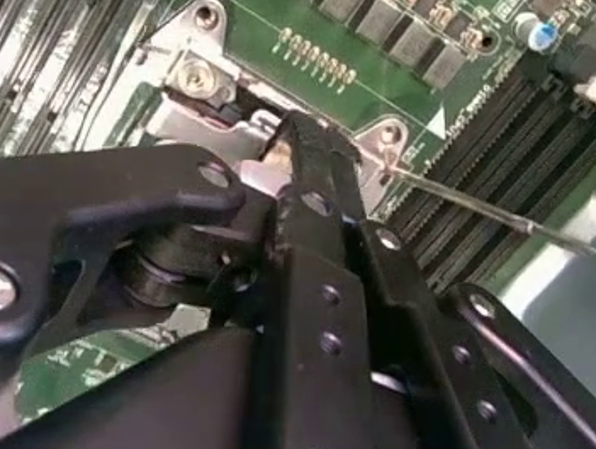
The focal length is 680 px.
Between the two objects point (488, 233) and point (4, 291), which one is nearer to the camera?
point (4, 291)

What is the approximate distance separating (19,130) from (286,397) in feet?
0.386

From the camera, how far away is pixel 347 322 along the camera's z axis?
8.8 cm

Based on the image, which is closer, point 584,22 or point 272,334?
point 272,334

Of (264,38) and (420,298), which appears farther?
(264,38)

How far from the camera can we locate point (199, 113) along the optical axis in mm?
156

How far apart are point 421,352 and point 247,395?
29 millimetres

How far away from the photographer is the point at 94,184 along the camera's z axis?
3.59 inches

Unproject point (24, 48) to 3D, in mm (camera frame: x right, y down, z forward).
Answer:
(-62, -40, 149)

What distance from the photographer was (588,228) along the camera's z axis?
197 millimetres

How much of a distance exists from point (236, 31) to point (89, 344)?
10.2cm

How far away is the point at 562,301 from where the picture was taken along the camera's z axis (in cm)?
19.4

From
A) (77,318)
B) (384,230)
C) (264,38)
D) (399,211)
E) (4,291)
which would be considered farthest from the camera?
(399,211)

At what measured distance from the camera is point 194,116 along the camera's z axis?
154mm

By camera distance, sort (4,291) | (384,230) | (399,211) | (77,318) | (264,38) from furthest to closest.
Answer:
(399,211), (264,38), (384,230), (77,318), (4,291)

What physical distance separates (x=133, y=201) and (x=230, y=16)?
76 millimetres

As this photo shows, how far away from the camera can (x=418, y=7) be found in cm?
15.9

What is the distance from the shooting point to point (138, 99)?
160 millimetres

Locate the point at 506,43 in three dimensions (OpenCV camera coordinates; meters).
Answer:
(0.052, -0.045, 0.168)

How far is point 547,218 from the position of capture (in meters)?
0.197

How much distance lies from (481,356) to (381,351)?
0.015 m

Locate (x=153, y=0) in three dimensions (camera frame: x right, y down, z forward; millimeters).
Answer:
(-33, -51, 149)

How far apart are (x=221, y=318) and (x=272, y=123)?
0.062 m
